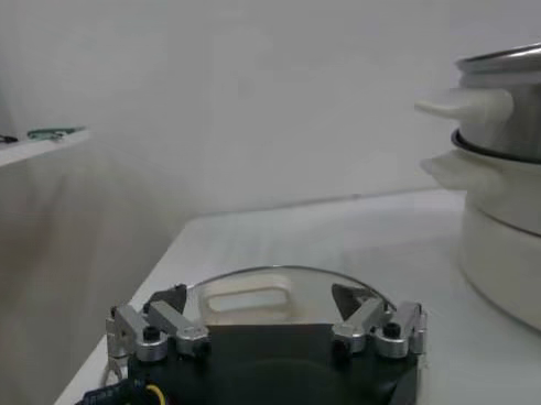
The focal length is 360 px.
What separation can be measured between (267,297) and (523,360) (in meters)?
0.20

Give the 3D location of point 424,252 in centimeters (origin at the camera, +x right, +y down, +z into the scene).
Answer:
(19.0, 6.2, 46.3)

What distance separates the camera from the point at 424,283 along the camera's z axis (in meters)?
0.40

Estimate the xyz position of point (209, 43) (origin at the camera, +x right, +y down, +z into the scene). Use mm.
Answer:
(-106, -276, 622)

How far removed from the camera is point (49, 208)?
0.74m

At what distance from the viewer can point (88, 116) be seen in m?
0.68

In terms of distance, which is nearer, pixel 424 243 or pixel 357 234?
pixel 424 243

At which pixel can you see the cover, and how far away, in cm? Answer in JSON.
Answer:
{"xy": [260, 292], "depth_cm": 31.6}

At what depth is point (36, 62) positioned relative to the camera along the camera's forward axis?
65.2 cm

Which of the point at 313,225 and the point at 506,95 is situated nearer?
the point at 506,95

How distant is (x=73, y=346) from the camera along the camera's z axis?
0.84 meters

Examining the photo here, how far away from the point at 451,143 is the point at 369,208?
0.18 meters

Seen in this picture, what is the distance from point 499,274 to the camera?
1.056 feet

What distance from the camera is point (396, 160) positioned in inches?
26.03

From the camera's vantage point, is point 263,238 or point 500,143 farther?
point 263,238

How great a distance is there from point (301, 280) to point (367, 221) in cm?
19.3

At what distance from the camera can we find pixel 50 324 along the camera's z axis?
829mm
